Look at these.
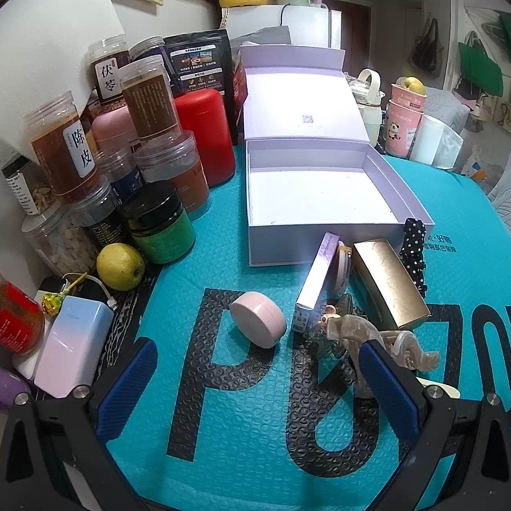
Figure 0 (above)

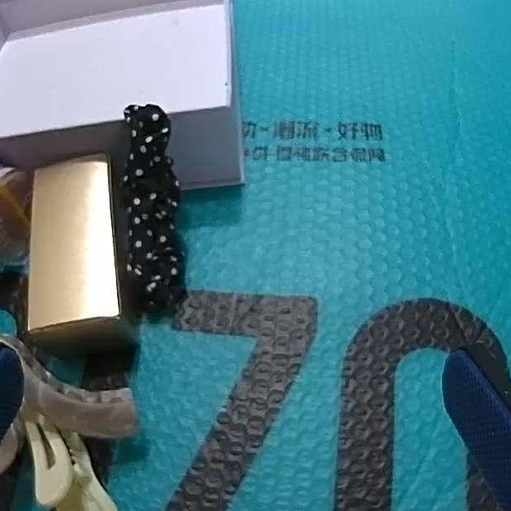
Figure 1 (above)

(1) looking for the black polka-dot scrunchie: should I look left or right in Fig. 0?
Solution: Right
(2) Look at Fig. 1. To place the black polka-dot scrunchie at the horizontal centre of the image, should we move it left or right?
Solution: Right
